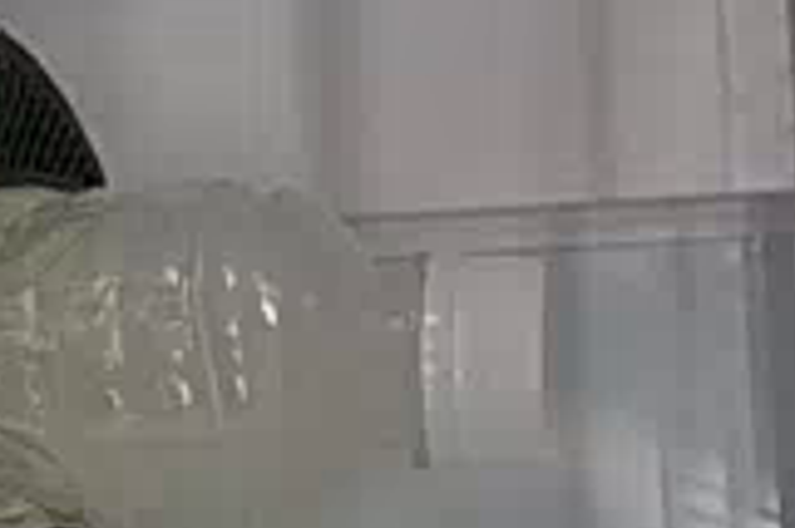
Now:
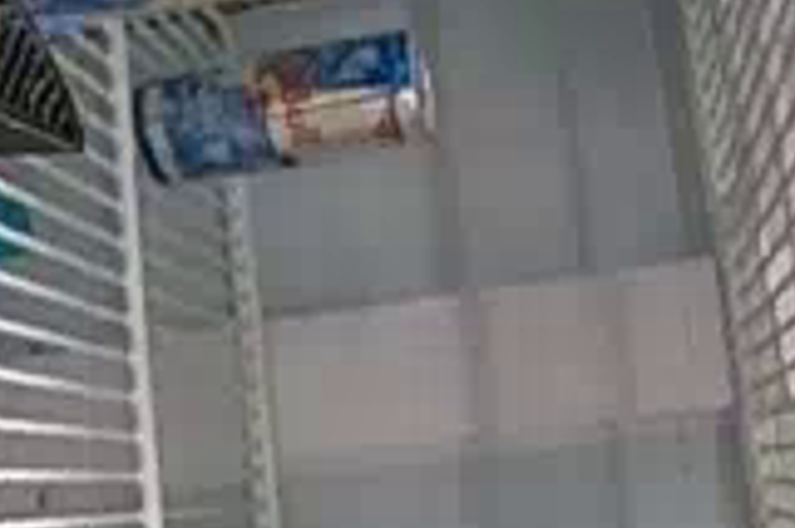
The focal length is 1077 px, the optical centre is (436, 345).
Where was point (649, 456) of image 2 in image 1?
[627, 280]
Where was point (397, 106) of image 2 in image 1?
out of view
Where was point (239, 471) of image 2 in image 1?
out of view
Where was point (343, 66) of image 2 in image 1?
out of view
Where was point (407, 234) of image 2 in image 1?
out of view
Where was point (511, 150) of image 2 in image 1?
out of view
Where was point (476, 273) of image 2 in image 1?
out of view
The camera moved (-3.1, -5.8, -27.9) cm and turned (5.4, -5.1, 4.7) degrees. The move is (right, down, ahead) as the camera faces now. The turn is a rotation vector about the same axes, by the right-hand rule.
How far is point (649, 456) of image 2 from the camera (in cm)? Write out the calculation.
Match in image 1: (627, 280)
Lens distortion: small
With the camera's turn undone = (627, 280) rotated by (-5.4, 5.1, -4.7) degrees = (725, 362)
Disparity in y = 362 − 456 = -94 px
Pixels from centre = 362 − 345 = 17 px
Depth = (focal length × move down − pixels from centre × move ahead) / disparity = (1077 × (-5.8) − 17 × (-27.9)) / (-94) = (-6246.6 − (-474.3)) / (-94) = -5772.3 / (-94) = 61.4 cm
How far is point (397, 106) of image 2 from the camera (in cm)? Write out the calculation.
Match in image 1: out of view, so can't triangulate
Depth by eye ≈ 47.6 cm
